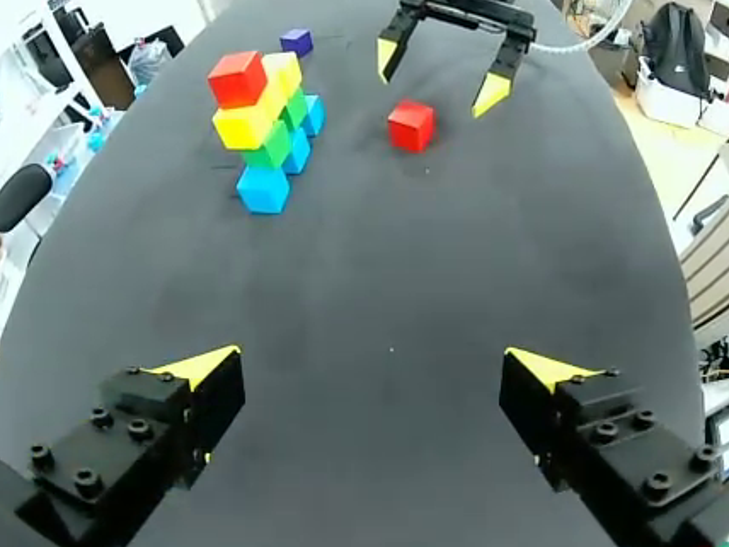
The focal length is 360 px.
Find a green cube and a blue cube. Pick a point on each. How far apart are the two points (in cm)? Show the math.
Green cube: at (273, 154), depth ≈ 26.9 cm
Blue cube: at (261, 188), depth ≈ 27.1 cm
Difference across the image ≈ 2.8 cm
Depth difference = 27.1 - 26.9 = 0.2 cm
Total distance = sqrt(difference across the image^2 + depth difference^2) = sqrt(2.8^2 + 0.2^2) = 2.8 cm
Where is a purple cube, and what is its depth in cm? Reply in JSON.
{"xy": [298, 40], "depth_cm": 42.9}
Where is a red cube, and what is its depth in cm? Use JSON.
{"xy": [413, 120], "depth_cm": 29.7}
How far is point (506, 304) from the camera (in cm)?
22.4
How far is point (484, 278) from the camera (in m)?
0.238
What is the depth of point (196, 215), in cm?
30.4
